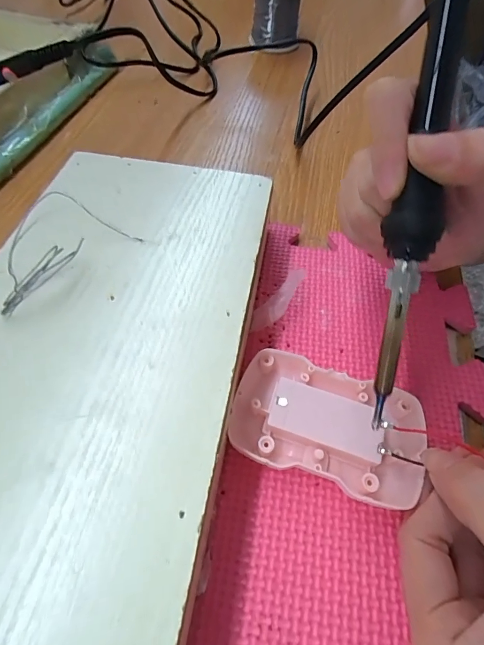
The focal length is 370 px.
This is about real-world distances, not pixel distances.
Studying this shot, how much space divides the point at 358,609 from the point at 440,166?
175 millimetres

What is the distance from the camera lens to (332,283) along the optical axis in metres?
0.238

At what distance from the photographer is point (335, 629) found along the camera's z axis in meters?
0.152

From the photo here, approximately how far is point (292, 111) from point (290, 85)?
62 millimetres

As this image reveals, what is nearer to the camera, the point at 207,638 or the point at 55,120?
the point at 207,638

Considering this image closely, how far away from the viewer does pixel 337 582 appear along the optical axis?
0.160m

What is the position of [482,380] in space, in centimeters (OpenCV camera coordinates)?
(13.4, 3.1, 20.7)

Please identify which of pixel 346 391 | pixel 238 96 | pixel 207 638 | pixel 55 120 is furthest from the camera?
pixel 238 96

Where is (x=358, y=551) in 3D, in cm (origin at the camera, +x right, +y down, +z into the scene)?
(5.0, 9.7, 16.6)

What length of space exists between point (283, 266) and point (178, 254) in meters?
0.083

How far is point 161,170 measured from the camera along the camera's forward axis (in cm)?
22.8

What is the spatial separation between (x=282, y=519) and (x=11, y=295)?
0.161m

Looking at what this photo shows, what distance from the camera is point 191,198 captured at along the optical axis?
0.215m

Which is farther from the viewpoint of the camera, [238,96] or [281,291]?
[238,96]

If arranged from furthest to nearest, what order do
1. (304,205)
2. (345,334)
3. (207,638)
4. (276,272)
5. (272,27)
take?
(272,27), (304,205), (276,272), (345,334), (207,638)

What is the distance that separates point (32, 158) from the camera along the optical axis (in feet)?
0.987

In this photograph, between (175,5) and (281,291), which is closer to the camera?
(281,291)

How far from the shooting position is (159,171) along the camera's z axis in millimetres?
227

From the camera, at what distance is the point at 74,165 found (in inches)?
8.92

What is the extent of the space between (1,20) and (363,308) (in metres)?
0.471

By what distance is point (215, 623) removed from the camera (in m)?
0.152

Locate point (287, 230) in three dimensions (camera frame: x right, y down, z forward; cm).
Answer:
(3.3, -6.8, 26.3)

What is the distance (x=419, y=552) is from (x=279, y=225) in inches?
8.00
